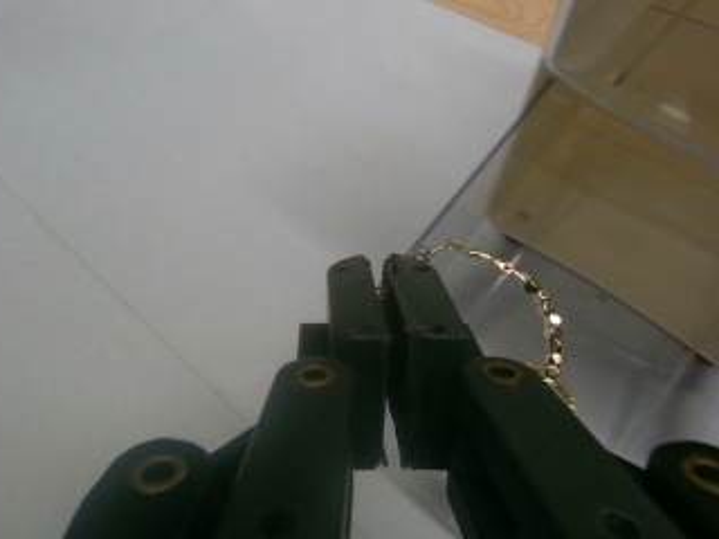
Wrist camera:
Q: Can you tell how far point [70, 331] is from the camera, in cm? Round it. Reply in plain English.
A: Measured from the camera, point [70, 331] is 22 centimeters away.
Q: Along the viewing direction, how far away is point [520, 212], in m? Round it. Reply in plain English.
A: From the lens, point [520, 212] is about 0.24 meters away.
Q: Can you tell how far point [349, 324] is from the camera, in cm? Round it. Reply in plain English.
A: Along the camera's viewing axis, point [349, 324] is 8 centimeters out.
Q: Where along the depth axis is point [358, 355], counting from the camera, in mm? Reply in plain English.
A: Relative to the camera, point [358, 355] sits at a depth of 79 millimeters.
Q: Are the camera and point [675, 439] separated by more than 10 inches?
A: No
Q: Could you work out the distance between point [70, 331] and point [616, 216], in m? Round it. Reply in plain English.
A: The straight-line distance between point [70, 331] and point [616, 216] is 0.26 meters.
